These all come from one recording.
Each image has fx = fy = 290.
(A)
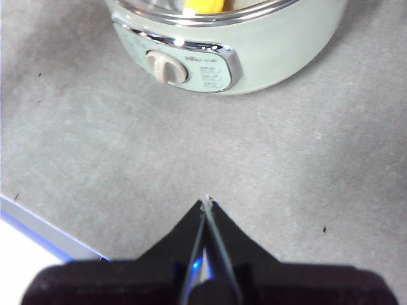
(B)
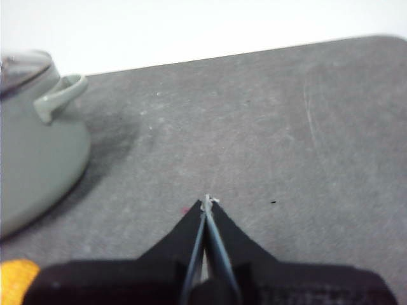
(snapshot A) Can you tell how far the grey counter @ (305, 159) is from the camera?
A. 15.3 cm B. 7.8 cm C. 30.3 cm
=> C
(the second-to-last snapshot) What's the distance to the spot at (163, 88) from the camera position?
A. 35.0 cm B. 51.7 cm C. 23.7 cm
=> A
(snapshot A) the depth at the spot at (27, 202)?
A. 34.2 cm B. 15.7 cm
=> A
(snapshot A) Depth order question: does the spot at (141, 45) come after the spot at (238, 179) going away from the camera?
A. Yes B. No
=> B
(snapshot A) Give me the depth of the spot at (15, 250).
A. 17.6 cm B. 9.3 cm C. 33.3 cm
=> C
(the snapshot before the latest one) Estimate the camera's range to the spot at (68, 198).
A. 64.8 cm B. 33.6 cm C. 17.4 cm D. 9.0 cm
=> B
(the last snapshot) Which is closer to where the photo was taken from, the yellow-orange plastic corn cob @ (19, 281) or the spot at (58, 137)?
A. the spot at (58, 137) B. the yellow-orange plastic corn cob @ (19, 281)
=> B
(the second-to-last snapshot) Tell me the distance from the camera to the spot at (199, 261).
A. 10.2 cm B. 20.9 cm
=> A
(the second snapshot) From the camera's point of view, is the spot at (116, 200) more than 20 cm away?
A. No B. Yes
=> B
